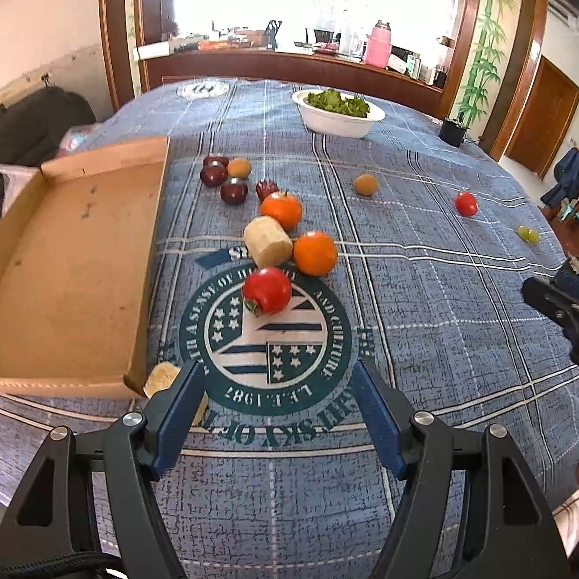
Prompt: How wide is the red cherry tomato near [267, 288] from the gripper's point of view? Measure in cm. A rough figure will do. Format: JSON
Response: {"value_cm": 3}

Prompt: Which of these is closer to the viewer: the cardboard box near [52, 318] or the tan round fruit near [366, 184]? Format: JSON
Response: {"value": "cardboard box"}

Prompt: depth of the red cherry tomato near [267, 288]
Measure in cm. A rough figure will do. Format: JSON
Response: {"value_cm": 17}

